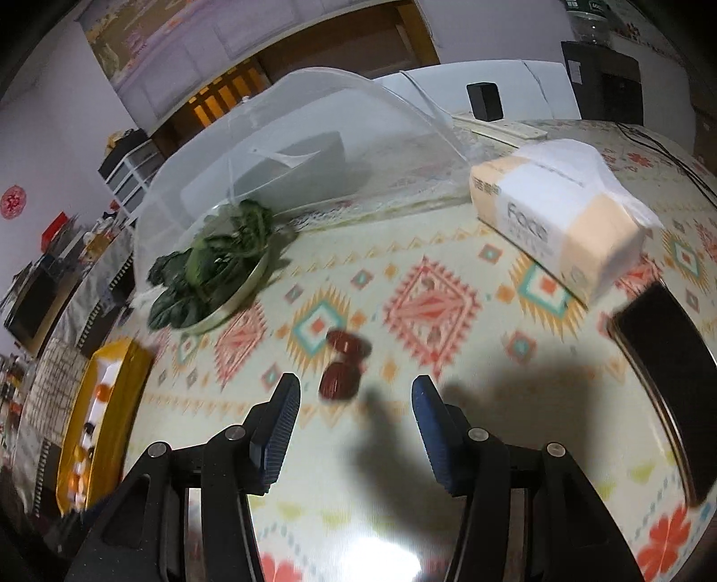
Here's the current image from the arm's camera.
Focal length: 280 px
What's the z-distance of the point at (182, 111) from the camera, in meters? Relative to the camera, the point at (182, 111) sits at a depth of 1.039 m.
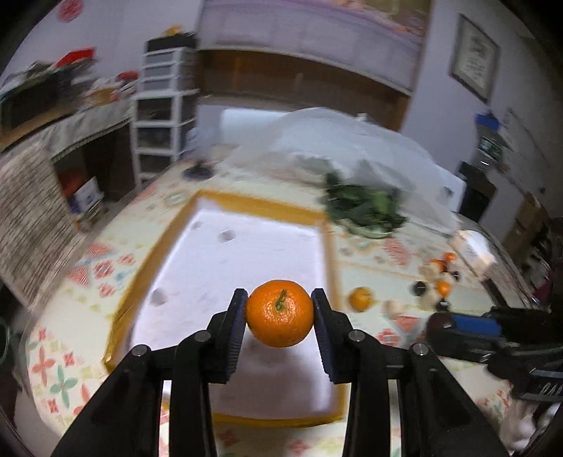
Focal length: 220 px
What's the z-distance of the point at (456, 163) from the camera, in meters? Relative to the camera, the point at (456, 163) sits at a depth of 1.268 m.
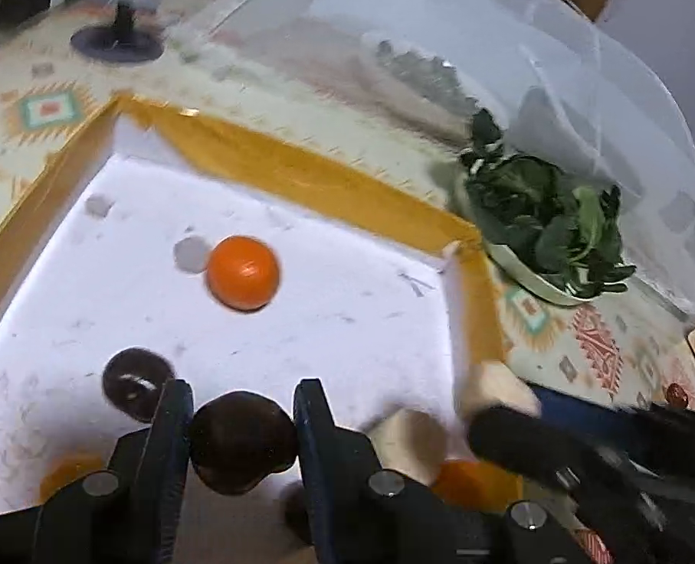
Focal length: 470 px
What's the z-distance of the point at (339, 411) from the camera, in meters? Relative to the camera, the point at (339, 411) sits at a depth of 0.209 m.
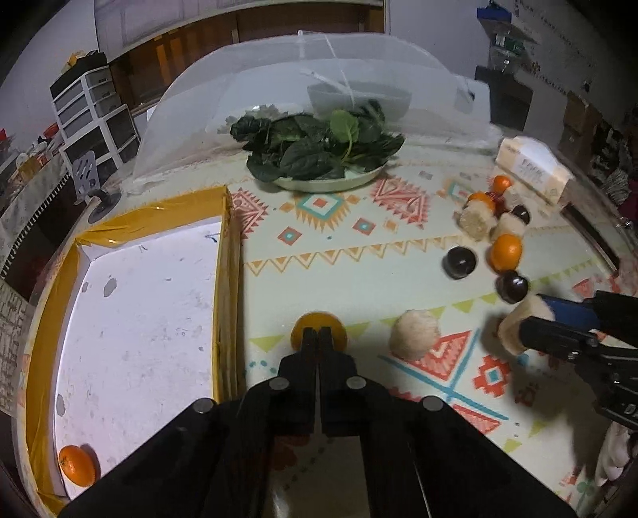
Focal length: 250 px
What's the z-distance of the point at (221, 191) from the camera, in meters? Relative to the camera, the point at (221, 191) sits at a depth of 0.207 m.
